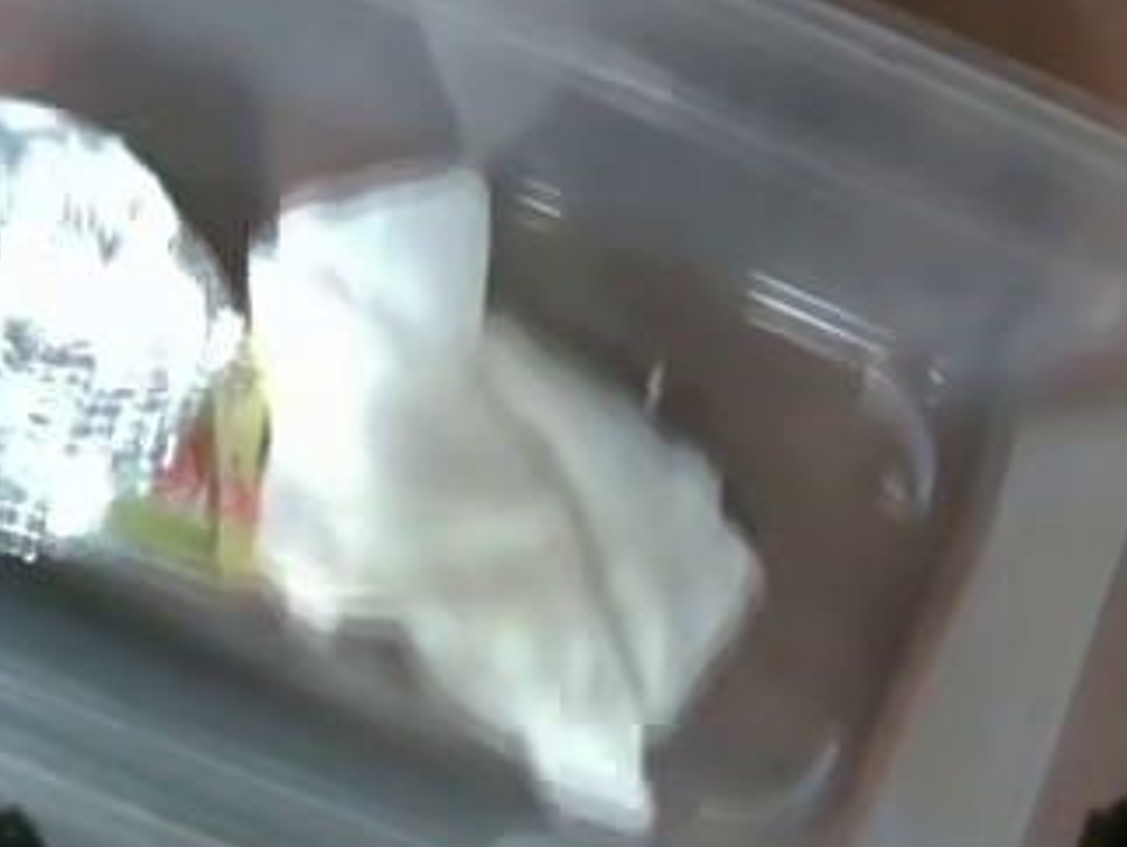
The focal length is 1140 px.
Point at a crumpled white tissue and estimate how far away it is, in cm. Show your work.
Position in the image: (488, 495)
Edges: (263, 246), (660, 735)
Size in the image = √((660 − 263)² + (735 − 246)²) = 630 px
Real size ≈ 12.3 cm
Distance = focal length × real size ÷ size in the image = 1140 × 12.3 ÷ 630 = 22.3 cm
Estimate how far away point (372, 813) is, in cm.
23.1
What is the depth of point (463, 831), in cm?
23.2
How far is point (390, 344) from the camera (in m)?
0.22
